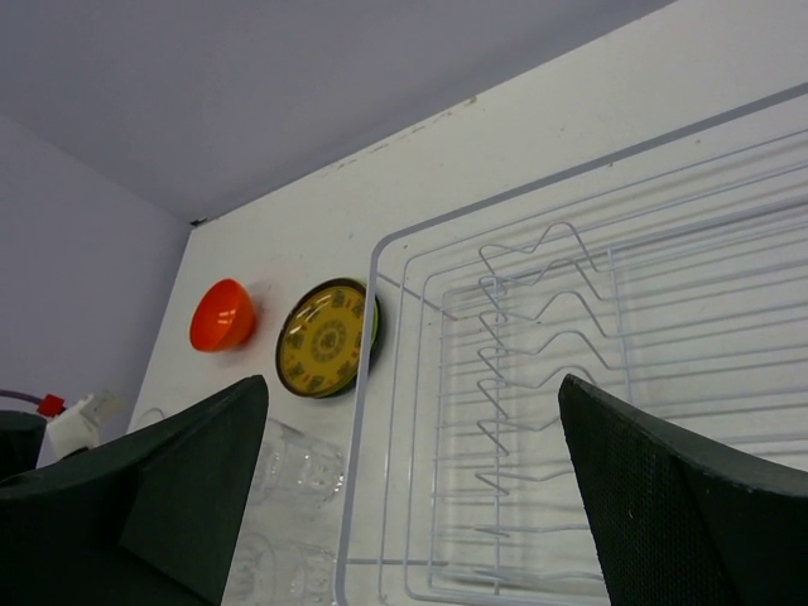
How far would my fingertips travel in a straight line to get to the dish rack at (x=647, y=277)?
A) 18.8in B) 26.8in C) 9.2in D) 13.1in
D) 13.1in

